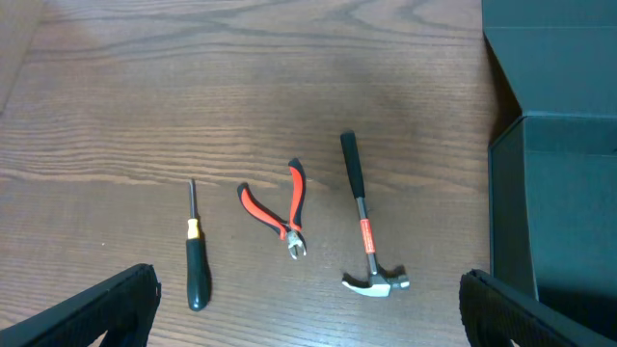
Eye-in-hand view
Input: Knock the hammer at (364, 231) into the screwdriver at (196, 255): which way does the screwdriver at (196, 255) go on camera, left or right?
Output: Left
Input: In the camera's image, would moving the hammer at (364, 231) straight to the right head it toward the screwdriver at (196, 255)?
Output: No
